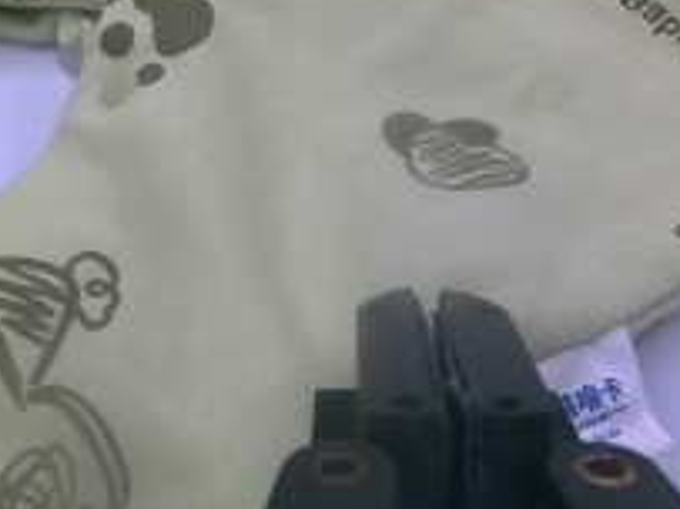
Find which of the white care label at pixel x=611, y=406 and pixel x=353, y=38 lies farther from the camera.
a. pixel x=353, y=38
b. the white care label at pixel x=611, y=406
a.
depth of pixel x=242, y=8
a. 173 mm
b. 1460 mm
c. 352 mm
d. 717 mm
a.
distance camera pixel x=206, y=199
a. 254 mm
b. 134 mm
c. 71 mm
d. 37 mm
b.
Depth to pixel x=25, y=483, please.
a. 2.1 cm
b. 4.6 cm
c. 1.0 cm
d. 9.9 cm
d.
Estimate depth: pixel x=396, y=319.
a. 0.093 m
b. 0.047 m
a.
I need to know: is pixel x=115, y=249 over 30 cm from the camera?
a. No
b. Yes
a.
